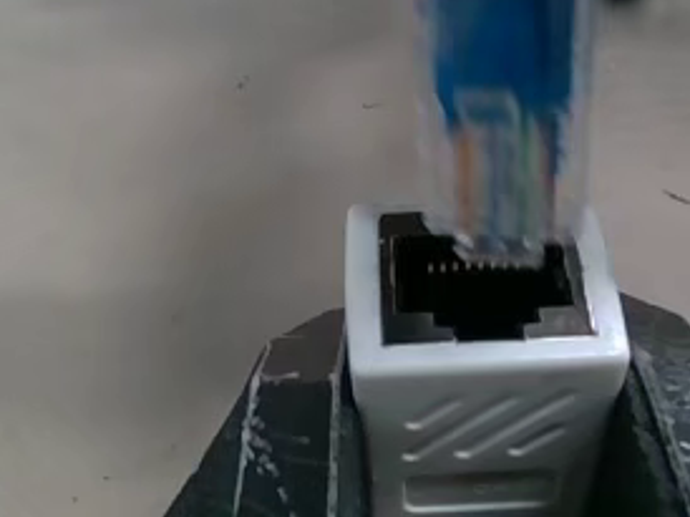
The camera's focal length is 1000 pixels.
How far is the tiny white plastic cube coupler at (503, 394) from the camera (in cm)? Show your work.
Actual size ≈ 2.0 cm
Edge pixels: (353, 394), (618, 394)
Apparent size = 618 − 353 = 265 px
Distance = focal length × actual size ÷ apparent size = 1000 × 2.0 ÷ 265 = 7.5 cm
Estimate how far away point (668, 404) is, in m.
0.072
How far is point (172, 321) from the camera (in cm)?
11.1
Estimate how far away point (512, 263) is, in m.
0.077
